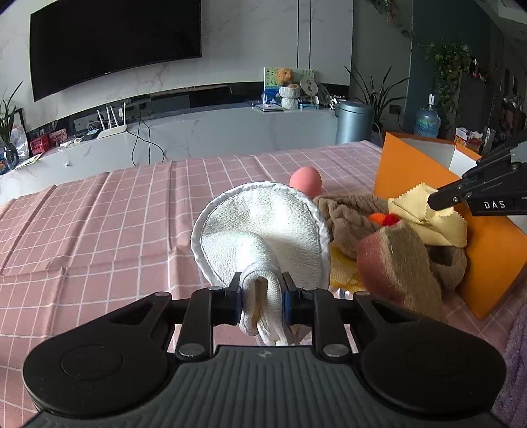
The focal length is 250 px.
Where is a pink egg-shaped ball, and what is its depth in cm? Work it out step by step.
Position in the image: (306, 178)
Opposite edges: (294, 172), (321, 188)
Span in the image = √((321 - 294)² + (188 - 172)²) = 31 px
True span ≈ 5.0 cm
Distance from the camera = focal length · true span / span in the image = 250 · 5.0 / 31 = 40.3 cm
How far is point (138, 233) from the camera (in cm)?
32.2
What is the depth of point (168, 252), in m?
0.292
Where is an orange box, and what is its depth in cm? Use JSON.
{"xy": [410, 159], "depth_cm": 30.0}
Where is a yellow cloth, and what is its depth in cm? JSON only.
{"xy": [443, 227], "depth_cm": 20.1}
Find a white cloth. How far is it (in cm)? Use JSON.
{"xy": [260, 230], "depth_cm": 17.2}
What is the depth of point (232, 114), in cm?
140.0
